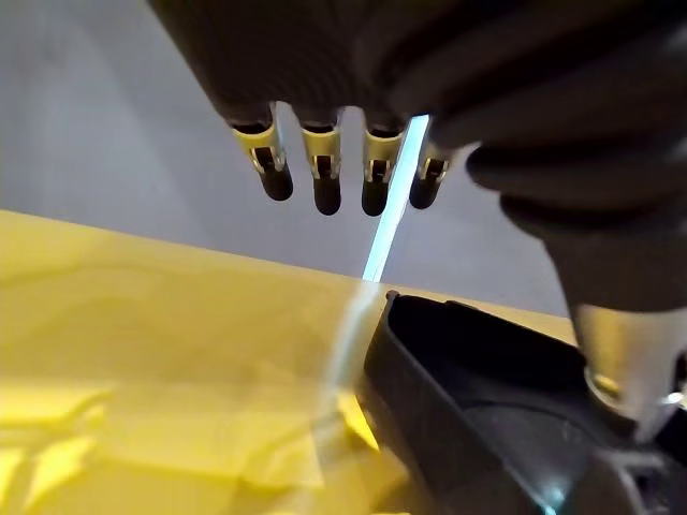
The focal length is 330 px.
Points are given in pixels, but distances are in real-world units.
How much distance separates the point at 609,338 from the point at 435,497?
58 millimetres

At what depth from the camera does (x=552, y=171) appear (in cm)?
5.5

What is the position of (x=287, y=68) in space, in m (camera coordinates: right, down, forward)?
(-0.012, -0.039, 0.064)

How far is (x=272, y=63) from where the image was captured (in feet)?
0.20

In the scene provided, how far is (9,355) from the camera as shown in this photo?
12.0 cm

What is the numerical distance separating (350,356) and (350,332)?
0.081 feet

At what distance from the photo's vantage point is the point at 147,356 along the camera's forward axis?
14.0 cm

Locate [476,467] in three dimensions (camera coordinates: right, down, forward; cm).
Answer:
(2.7, 4.2, 7.4)

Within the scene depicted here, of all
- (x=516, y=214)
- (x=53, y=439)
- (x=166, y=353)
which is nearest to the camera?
(x=516, y=214)

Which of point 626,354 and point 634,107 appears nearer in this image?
point 634,107

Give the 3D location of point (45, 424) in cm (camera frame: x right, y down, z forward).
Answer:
(-9.2, 4.4, 10.0)

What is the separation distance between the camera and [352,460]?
8.8 centimetres

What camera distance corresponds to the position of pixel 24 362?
4.69 inches

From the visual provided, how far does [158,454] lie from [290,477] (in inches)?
1.96

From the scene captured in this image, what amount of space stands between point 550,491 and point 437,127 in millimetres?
119

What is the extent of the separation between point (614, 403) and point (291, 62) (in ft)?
0.34

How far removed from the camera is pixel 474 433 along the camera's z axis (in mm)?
76

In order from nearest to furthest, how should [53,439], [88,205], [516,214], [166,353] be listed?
[516,214], [53,439], [166,353], [88,205]

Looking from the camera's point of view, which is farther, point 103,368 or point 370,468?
point 103,368

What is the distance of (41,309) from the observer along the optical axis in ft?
0.48

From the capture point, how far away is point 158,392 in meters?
0.12

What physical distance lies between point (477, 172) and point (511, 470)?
0.202 ft

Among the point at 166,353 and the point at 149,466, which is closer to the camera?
the point at 149,466
